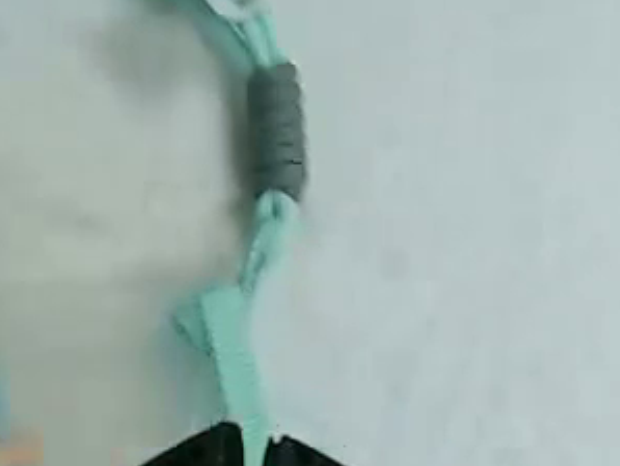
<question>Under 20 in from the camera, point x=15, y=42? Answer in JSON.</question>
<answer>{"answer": true}</answer>
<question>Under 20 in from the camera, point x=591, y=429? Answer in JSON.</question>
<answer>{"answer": true}</answer>
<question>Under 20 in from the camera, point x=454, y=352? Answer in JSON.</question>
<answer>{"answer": true}</answer>
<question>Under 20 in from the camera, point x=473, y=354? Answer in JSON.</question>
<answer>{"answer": true}</answer>
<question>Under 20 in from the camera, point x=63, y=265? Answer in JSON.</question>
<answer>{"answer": true}</answer>
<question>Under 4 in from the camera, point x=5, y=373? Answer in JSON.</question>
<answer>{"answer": false}</answer>
